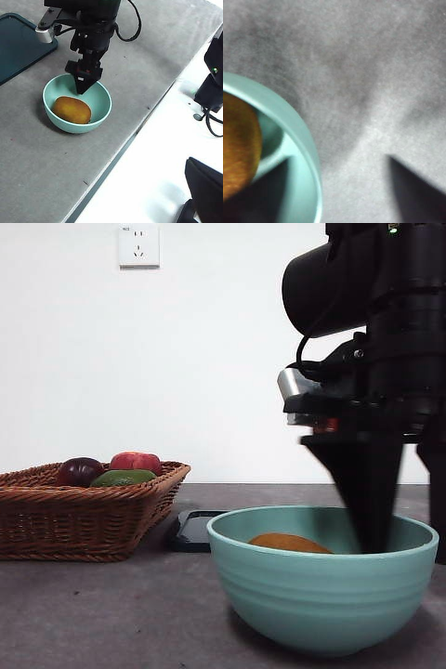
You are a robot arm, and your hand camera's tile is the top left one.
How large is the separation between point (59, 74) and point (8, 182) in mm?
257

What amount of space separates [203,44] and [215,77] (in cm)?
28.0

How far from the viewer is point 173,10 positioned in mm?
890

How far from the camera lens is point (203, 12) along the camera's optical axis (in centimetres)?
93.3

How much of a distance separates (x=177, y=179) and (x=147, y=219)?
0.09m

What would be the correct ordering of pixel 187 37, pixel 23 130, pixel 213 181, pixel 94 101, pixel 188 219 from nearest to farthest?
pixel 213 181, pixel 188 219, pixel 23 130, pixel 94 101, pixel 187 37

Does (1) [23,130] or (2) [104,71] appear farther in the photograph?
(2) [104,71]

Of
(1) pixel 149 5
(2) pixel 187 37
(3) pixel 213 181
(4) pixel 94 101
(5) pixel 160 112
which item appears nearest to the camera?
(3) pixel 213 181

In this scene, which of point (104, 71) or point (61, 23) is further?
point (104, 71)

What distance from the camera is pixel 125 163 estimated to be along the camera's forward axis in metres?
0.48

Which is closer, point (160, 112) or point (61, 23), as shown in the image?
point (61, 23)

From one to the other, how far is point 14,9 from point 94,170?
47.5 cm

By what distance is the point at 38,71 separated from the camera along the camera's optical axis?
567mm

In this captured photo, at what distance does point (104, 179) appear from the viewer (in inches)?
17.88

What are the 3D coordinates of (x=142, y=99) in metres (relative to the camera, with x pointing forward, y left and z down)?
(0.596, -0.066, -0.026)

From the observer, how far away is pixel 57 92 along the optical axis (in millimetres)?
504

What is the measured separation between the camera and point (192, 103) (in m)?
0.62

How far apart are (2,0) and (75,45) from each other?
371 millimetres

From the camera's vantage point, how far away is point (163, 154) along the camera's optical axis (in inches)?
20.21

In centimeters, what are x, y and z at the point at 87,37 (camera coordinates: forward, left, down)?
(43.3, 3.7, -11.7)

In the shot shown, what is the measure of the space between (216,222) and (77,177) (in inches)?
13.93

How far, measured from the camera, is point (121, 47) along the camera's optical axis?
696 millimetres

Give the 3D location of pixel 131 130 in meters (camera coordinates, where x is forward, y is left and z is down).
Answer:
(0.533, -0.037, 0.036)
